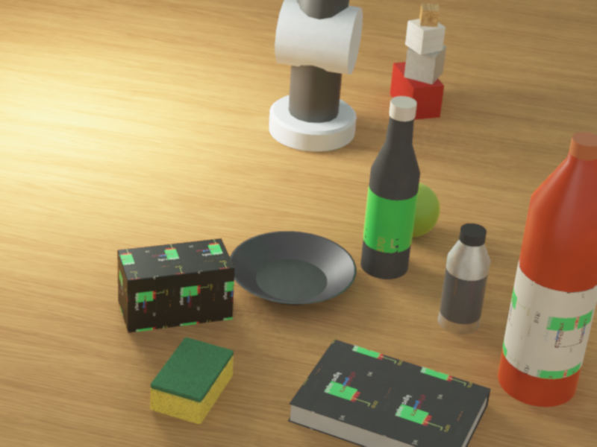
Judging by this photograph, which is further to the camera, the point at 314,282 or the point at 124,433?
the point at 314,282

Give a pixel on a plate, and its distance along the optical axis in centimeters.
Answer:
(292,267), 161.4 centimeters

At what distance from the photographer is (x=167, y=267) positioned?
1475mm

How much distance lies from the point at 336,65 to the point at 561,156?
1.206 ft

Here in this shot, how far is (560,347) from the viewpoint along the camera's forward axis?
4.531 feet

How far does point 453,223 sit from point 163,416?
0.54 meters

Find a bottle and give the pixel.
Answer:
(554,284)

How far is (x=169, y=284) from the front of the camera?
146.9 cm

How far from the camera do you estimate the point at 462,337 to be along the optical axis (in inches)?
59.90

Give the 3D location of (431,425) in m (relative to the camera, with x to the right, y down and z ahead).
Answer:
(0.138, 0.210, 1.351)

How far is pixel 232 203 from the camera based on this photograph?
174.0 cm

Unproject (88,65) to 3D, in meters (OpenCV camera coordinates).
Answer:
(-0.332, -0.250, 2.059)

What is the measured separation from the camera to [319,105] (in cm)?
185.4

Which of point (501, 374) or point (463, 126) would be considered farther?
point (463, 126)

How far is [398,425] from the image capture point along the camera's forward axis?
1.35 meters

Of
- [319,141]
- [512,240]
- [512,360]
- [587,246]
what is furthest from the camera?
[319,141]

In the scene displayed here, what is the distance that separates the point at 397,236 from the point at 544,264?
0.915ft

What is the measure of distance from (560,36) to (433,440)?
1.13 metres

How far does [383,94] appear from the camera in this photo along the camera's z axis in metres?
2.04
